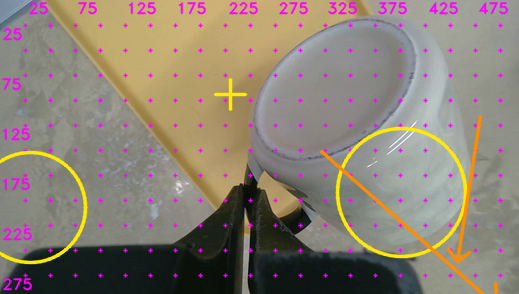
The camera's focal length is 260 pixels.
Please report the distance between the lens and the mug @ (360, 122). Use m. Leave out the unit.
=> 0.089
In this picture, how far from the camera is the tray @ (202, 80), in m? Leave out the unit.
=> 0.241
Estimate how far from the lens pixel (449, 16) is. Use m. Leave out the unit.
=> 0.247
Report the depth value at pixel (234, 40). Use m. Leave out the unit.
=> 0.237
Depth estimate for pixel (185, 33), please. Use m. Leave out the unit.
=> 0.234
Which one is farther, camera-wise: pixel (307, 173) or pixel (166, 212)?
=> pixel (166, 212)
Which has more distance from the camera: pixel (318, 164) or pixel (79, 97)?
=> pixel (79, 97)
